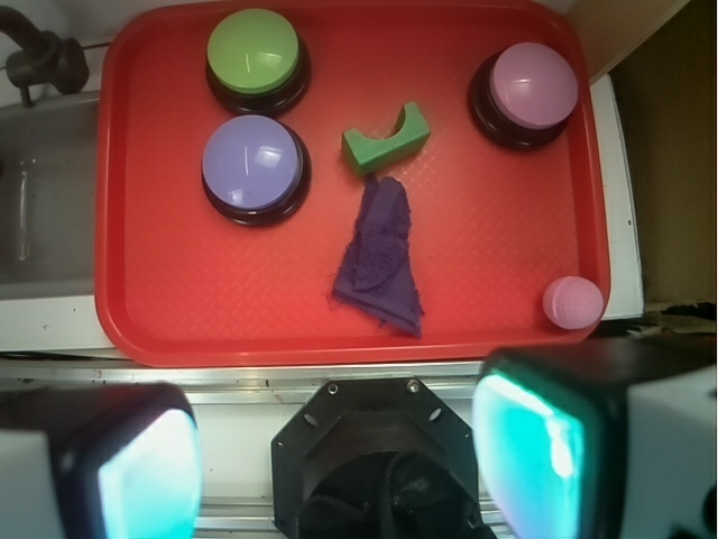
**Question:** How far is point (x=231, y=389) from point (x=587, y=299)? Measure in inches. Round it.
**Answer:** 11 inches

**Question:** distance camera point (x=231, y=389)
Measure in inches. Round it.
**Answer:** 11 inches

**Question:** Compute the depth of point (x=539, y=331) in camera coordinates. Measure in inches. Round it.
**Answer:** 11 inches

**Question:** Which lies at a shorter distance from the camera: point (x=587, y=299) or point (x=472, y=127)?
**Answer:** point (x=587, y=299)

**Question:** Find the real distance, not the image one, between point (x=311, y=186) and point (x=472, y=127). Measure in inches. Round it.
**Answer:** 6 inches

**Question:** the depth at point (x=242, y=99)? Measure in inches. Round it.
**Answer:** 11 inches

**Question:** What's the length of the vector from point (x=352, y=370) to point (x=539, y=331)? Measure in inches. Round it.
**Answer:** 6 inches

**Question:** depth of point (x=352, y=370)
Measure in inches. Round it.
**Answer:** 11 inches

